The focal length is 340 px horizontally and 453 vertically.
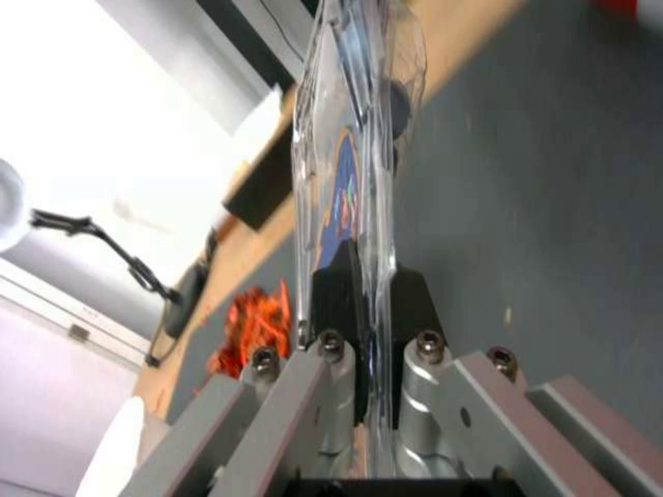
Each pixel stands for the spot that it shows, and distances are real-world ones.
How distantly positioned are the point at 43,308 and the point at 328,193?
1057mm

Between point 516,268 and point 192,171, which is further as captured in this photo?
point 192,171

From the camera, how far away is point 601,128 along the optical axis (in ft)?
0.768

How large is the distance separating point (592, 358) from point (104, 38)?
0.818 metres

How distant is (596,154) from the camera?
0.229 meters

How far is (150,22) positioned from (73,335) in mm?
659

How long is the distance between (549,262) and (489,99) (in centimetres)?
16.5

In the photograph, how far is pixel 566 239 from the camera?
0.221 meters

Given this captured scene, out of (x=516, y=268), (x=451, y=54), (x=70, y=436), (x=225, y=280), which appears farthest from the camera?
(x=70, y=436)

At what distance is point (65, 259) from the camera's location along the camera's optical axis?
94.9 cm

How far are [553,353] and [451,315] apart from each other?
2.96 inches

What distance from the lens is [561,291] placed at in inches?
8.27

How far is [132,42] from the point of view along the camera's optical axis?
2.107 ft

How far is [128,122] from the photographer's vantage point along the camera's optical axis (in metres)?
0.728

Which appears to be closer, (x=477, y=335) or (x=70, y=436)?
(x=477, y=335)

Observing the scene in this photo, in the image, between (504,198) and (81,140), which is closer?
(504,198)

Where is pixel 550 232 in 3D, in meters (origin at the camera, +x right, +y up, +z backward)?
(0.152, 0.010, -0.231)

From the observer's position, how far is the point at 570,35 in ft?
0.953

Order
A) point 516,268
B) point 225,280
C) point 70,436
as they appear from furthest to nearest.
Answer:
point 70,436 > point 225,280 > point 516,268

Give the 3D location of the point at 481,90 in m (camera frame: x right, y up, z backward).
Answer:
(0.157, 0.129, -0.351)

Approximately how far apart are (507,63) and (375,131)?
294mm

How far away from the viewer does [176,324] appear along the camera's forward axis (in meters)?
0.771

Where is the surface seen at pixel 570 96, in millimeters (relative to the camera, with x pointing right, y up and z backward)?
(191, 94, -264)
